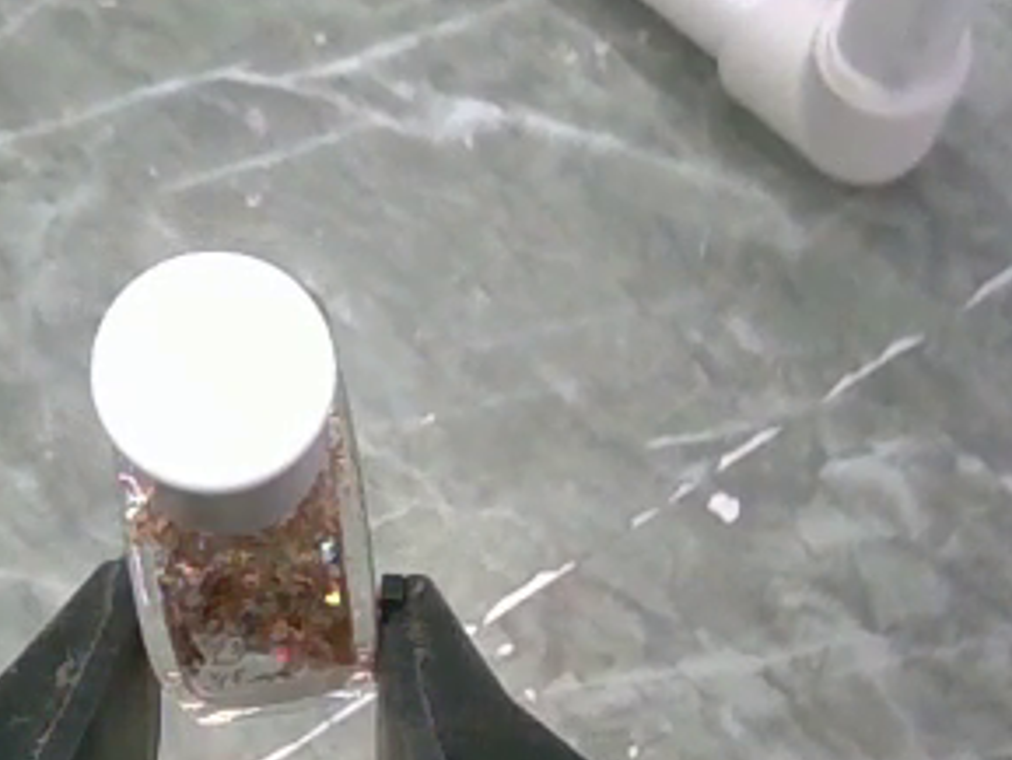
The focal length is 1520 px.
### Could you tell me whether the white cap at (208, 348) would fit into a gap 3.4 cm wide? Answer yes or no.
Yes

